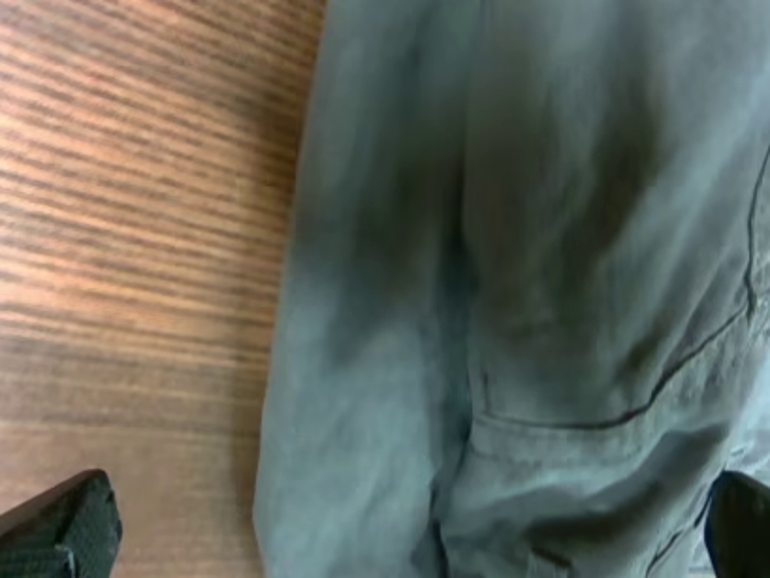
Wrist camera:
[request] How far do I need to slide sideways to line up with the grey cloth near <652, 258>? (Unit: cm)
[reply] 5.7 right
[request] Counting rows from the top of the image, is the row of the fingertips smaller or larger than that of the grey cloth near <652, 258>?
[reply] larger
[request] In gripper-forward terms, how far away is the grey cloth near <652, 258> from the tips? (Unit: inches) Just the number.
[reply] 2.5
